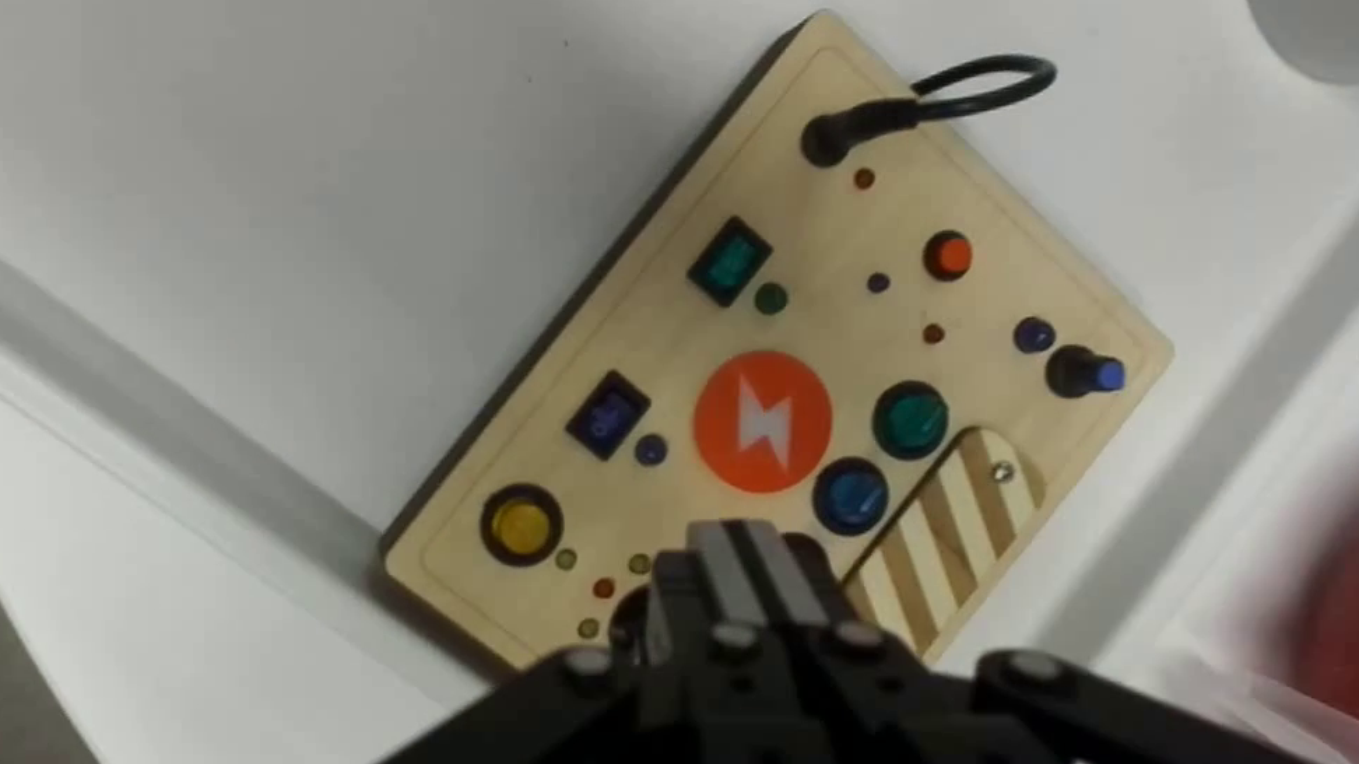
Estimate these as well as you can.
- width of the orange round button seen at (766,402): 3.9 cm.
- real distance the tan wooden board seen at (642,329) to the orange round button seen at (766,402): 4.0 cm.
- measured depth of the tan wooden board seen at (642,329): 27.9 cm.
